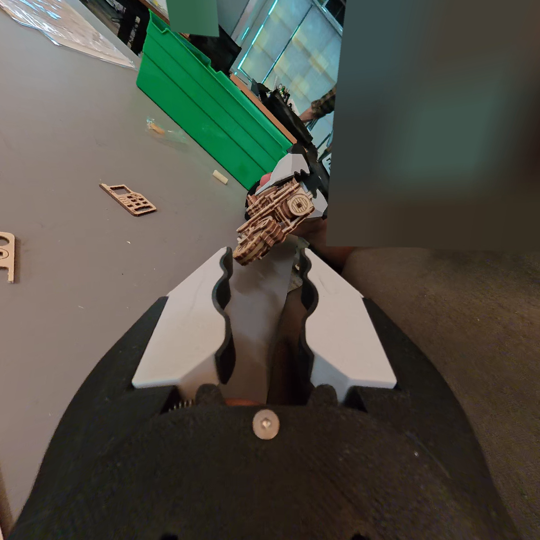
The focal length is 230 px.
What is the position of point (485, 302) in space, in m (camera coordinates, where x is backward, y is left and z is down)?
(-0.156, -0.148, 0.022)

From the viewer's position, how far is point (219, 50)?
248.2cm

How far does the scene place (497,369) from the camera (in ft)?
0.428

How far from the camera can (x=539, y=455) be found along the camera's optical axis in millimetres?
103

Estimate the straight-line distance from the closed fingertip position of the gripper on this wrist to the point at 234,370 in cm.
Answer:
9.4

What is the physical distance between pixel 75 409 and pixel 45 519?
2.0cm

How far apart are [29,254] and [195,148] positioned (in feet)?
1.108

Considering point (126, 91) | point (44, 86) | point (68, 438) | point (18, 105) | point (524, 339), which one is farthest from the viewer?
point (126, 91)

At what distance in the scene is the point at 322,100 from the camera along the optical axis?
2042 millimetres

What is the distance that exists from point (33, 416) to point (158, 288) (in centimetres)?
9.0

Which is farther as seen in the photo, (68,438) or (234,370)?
(234,370)

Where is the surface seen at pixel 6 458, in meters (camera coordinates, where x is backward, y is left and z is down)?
(-0.082, 0.095, 0.068)

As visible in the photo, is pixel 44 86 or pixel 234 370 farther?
pixel 44 86

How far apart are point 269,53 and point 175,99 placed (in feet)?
21.081

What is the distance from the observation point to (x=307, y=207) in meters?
0.148

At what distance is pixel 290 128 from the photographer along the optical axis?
1.480 m

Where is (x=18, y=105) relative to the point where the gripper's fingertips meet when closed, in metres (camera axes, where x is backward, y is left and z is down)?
(-0.038, 0.211, -0.124)

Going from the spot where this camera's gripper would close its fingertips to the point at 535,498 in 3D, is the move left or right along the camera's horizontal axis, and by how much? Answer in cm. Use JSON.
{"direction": "right", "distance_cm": 11.4}

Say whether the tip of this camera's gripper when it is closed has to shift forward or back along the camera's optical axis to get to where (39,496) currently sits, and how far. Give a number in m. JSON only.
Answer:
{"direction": "back", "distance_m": 0.109}

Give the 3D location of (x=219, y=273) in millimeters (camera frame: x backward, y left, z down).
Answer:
(-106, 24, 2)

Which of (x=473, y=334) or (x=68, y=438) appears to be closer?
(x=68, y=438)

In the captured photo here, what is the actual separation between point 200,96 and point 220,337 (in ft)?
1.467

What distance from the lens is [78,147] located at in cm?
20.6

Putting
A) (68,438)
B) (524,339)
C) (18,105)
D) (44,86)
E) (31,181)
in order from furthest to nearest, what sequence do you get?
1. (44,86)
2. (18,105)
3. (31,181)
4. (524,339)
5. (68,438)

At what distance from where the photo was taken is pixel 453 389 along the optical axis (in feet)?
0.453

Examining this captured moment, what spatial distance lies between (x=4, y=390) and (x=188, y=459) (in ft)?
0.336

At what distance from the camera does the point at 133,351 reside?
7.0 centimetres
